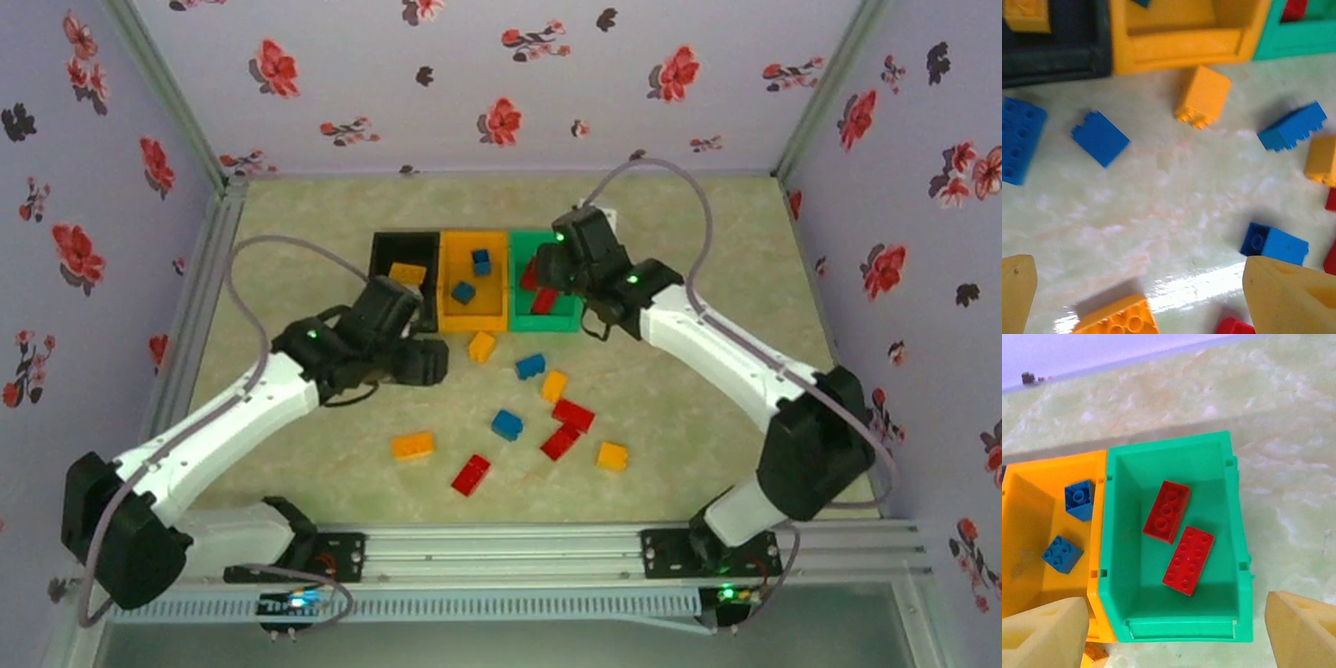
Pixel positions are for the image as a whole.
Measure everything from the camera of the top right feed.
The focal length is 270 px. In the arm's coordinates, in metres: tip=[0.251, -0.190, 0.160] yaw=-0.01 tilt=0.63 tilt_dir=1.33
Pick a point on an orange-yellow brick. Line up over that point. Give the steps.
Orange-yellow brick: at (1119, 318)
Where the gripper would land: (1111, 217)
Error right in the image ~ 0.007 m
Error up in the image ~ -0.079 m
Image right, in the arm's axes = (cos(yaw), sin(yaw)) = (cos(-0.01), sin(-0.01)) = (1.000, -0.010)
Image up, in the arm's axes = (-sin(yaw), cos(yaw)) = (0.010, 1.000)
Move = error right * image right + error up * image up = 0.007 * (1.000, -0.010) + (-0.079) * (0.010, 1.000) = (0.006, -0.079) m
Target = tip + move = (0.251, -0.190) + (0.006, -0.079) = (0.257, -0.269) m
Length of the move = sqrt(0.006**2 + (-0.079)**2) = 0.079 m
Lined up before the move (within 0.02 m)? 0.079 >= 0.02, so no
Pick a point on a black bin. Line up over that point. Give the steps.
Black bin: at (1025, 66)
Where the gripper would land: (1111, 217)
Error right in the image ~ -0.069 m
Error up in the image ~ 0.112 m
Image right, in the arm's axes = (cos(yaw), sin(yaw)) = (cos(-0.01), sin(-0.01)) = (1.000, -0.010)
Image up, in the arm's axes = (-sin(yaw), cos(yaw)) = (0.010, 1.000)
Move = error right * image right + error up * image up = -0.069 * (1.000, -0.010) + 0.112 * (0.010, 1.000) = (-0.068, 0.113) m
Target = tip + move = (0.251, -0.190) + (-0.068, 0.113) = (0.183, -0.077) m
Length of the move = sqrt((-0.068)**2 + 0.113**2) = 0.132 m
Lined up before the move (within 0.02 m)? 0.132 >= 0.02, so no
